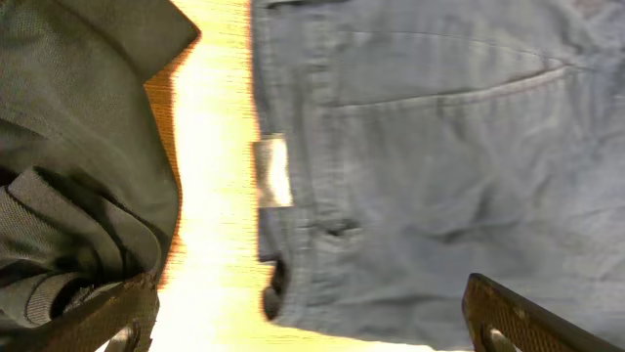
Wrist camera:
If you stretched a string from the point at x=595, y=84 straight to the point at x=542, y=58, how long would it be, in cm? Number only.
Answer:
5.2
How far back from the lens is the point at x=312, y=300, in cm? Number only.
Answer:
22.9
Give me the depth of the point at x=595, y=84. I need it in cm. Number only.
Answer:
24.8
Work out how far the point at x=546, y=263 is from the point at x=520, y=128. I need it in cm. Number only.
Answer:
11.8
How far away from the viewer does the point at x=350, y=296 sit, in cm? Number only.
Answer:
23.7
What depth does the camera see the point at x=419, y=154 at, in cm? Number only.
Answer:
23.4
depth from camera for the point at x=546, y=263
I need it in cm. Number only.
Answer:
26.4
